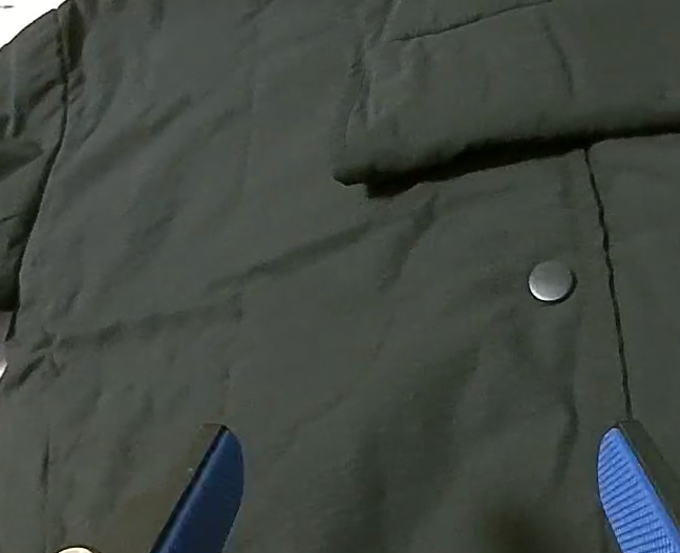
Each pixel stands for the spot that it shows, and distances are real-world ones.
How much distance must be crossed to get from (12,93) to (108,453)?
0.836 ft

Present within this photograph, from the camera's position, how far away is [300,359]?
220mm

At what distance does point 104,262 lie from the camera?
0.281 m

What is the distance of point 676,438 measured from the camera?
0.149 m

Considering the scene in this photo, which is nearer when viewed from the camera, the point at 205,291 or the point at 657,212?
the point at 657,212

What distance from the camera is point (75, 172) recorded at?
317 millimetres

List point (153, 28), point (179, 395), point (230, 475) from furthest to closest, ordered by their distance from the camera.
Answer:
1. point (153, 28)
2. point (179, 395)
3. point (230, 475)

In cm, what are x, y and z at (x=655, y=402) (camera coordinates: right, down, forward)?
(8.4, 3.5, 15.7)

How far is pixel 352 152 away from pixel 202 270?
7.6cm

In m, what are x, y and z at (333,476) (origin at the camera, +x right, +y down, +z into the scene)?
(-0.003, 0.061, 0.192)

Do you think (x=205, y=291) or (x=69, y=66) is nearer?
(x=205, y=291)

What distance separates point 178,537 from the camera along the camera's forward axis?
0.278 feet

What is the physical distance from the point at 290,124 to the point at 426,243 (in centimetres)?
8.5

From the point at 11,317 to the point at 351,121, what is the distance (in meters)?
0.246

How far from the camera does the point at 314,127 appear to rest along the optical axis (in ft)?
0.843

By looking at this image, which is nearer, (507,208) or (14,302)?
(507,208)

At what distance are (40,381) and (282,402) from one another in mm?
134

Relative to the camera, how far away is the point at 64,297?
28.7 cm

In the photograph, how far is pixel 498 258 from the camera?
203 millimetres

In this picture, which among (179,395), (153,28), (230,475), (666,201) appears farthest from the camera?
(153,28)

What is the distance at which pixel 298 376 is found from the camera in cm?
21.6

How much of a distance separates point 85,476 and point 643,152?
0.239m

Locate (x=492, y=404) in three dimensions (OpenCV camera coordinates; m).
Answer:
(0.043, 0.037, 0.180)
